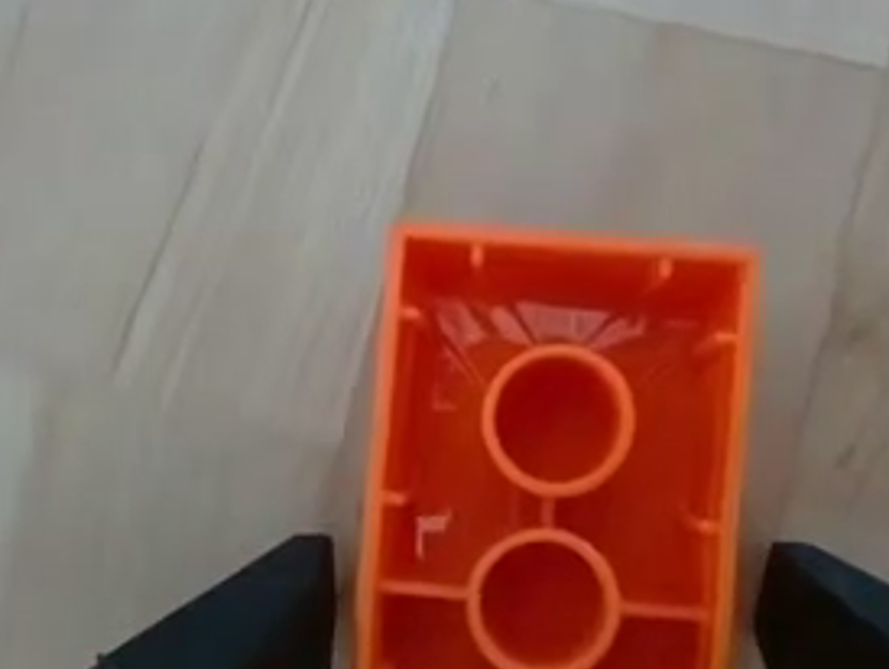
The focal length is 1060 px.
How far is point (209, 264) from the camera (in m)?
0.113
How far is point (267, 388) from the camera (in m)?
0.112
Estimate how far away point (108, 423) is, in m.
0.113
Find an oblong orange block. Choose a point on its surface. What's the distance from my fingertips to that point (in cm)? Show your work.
Where the fingertips would meet: pixel (555, 594), depth ~ 11.0 cm
Oblong orange block: pixel (543, 647), depth ~ 9.4 cm
Forward = object depth - fingertip depth = 9.4 - 11.0 = -1.6 cm
Right of the fingertips ~ -0.2 cm
Down from the fingertips ~ 0.2 cm
Straight-line distance = sqrt(forward**2 + right**2 + down**2) = sqrt((-1.6)**2 + (-0.2)**2 + 0.2**2) = 1.6 cm
